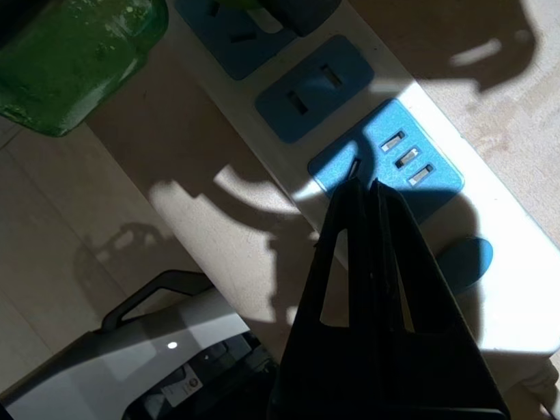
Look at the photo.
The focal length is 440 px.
Compare the depth of the point at (x=557, y=399) and the point at (x=12, y=194); which is closer to the camera?
point at (x=557, y=399)
Say how much deeper the point at (x=259, y=83) sits than the strip near (x=501, y=264). Use centimeters. Number only.
2.3
Report the depth value at the point at (x=378, y=85). Use centimeters. Number only.
12.6
Depth-wise, which is further back, the point at (x=48, y=293) or the point at (x=248, y=12)?
point at (x=48, y=293)
